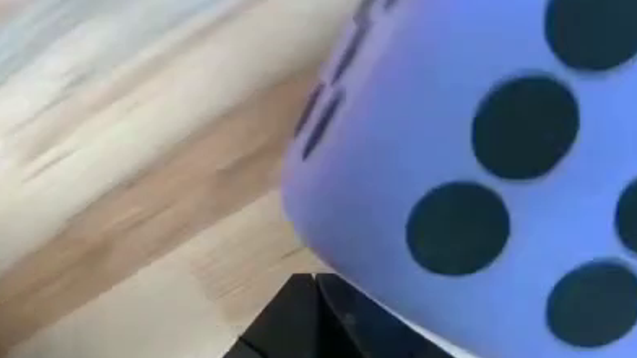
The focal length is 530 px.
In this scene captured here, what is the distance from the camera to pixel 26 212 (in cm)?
16.2

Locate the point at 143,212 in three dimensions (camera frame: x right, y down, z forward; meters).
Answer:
(-0.057, 0.011, 0.165)

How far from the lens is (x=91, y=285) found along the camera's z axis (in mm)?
170

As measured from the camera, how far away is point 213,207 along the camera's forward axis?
16.7 centimetres

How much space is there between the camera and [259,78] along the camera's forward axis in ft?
0.52

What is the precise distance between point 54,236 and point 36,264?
0.49 inches

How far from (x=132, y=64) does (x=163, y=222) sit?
0.05 m

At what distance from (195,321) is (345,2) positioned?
113mm

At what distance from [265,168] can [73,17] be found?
0.235 feet

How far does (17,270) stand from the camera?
16.7 centimetres

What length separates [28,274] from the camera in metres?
0.17

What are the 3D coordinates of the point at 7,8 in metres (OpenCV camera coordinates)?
(-0.090, -0.049, 0.147)

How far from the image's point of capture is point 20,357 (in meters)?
0.17

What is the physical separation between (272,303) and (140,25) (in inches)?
3.98

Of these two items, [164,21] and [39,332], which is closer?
[164,21]

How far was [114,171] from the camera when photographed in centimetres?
16.1

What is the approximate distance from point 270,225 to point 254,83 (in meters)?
0.04

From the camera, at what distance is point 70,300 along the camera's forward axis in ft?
0.56

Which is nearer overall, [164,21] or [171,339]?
[164,21]

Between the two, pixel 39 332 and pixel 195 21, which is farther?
pixel 39 332

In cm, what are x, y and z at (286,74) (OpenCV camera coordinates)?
(-1.0, -3.1, 15.9)
